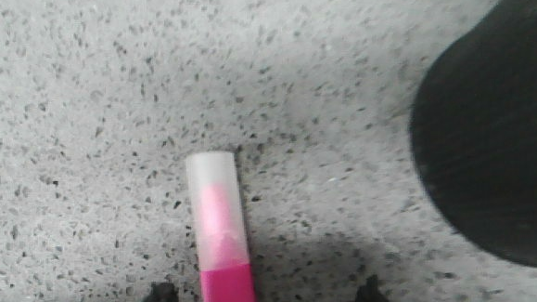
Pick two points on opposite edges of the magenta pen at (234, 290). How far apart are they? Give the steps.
Actual size ~ 1.5 cm
Opposite edges: (202, 295), (254, 287)
Size in the image = sqrt((254 - 202)**2 + (295 - 287)**2) = 53 px
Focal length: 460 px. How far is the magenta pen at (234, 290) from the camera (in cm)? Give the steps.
Distance = focal length * actual size / size in the image = 460 * 1.5 / 53 = 13.0 cm
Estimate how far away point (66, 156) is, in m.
0.149
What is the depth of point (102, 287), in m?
0.144
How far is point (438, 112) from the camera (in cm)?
13.5
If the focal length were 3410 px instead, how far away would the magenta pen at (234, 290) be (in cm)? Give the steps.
Distance = focal length * actual size / size in the image = 3410 * 1.5 / 53 = 96.5 cm
